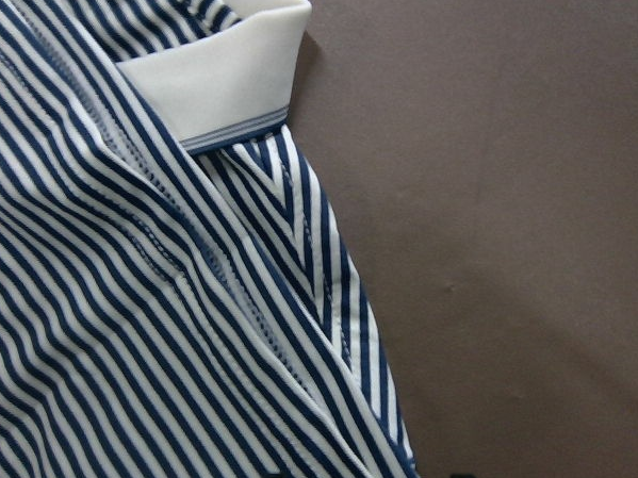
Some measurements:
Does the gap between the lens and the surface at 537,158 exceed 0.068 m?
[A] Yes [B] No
A
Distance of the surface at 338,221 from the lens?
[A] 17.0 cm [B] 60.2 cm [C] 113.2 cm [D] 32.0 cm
A
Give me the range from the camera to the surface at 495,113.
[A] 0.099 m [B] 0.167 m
B
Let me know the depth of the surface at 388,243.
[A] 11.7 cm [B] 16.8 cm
B
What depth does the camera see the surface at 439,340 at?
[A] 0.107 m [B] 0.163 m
B
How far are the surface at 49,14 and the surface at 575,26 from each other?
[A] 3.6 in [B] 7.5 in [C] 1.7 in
B
